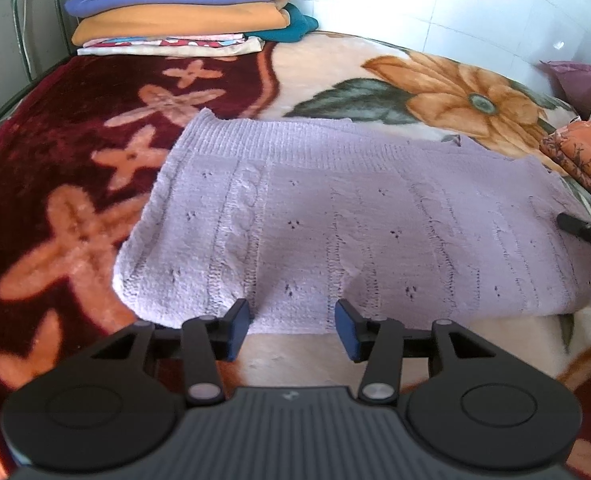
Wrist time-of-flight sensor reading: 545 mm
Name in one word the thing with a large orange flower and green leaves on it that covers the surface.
Blanket
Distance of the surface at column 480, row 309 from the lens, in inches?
approx. 7.5 inches
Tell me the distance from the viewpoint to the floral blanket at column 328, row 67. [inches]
approx. 19.0 inches
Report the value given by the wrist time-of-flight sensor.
545 mm
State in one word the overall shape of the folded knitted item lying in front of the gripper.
Rectangular
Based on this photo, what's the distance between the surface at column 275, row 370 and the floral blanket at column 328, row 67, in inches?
approx. 20.3 inches
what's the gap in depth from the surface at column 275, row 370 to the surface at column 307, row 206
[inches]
approx. 2.4 inches
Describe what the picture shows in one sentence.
A pale lilac cable-knit garment lies folded on a floral blanket in front of a black two-jawed gripper, with a stack of folded fabrics behind it.
